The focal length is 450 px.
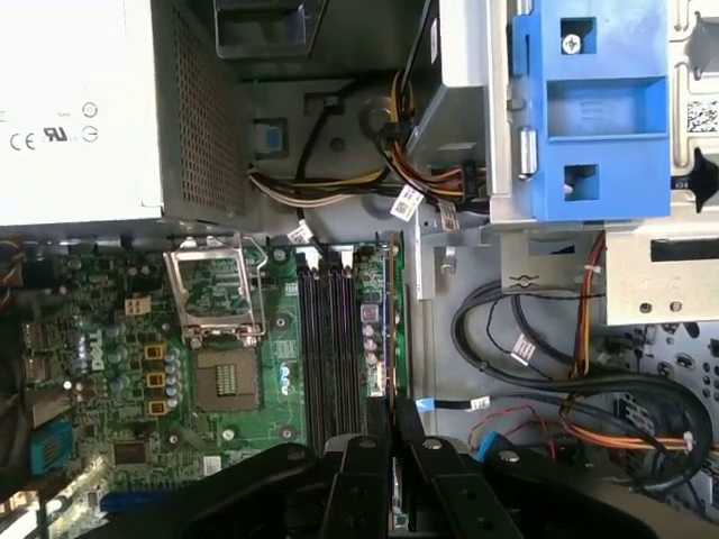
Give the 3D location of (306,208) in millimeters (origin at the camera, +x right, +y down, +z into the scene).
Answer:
(-36, -43, 293)

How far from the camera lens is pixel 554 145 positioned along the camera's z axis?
13.2cm

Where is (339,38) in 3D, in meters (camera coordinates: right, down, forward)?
(-0.010, -0.118, 0.221)

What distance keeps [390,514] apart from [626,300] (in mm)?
107

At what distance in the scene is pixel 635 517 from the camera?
0.269ft

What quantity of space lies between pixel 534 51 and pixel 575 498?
0.123 metres

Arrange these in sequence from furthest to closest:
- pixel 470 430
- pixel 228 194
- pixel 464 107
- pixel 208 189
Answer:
pixel 470 430 → pixel 228 194 → pixel 208 189 → pixel 464 107

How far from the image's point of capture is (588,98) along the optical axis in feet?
0.447

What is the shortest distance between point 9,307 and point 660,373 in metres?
0.376

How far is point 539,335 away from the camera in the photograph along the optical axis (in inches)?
11.85

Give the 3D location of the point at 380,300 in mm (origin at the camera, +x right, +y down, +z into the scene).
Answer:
(13, 17, 290)

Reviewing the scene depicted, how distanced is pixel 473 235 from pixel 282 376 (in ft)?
0.587

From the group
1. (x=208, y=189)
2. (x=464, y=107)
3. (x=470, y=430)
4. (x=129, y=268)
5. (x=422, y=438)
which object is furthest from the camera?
(x=470, y=430)

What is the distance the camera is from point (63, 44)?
139 millimetres

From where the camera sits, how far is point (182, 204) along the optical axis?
15.9 cm

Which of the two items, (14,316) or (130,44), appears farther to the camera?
(14,316)

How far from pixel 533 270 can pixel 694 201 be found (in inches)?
4.17

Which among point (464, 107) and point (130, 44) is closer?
point (130, 44)

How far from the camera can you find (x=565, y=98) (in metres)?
0.136

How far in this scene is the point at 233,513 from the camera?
89 mm

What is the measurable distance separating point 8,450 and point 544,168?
284mm

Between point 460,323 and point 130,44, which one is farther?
point 460,323

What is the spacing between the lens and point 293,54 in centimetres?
14.3
